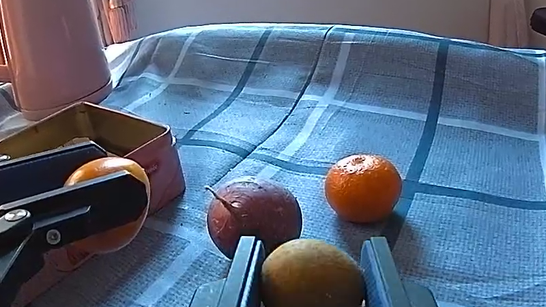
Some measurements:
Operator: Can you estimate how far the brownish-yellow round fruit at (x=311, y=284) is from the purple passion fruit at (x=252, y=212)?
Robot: 4.3 in
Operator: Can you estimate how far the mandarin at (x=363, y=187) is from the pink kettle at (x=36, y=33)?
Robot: 17.1 in
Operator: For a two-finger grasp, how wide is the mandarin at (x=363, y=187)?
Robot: 1.9 in
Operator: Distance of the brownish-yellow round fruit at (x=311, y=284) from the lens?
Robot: 4.0 in
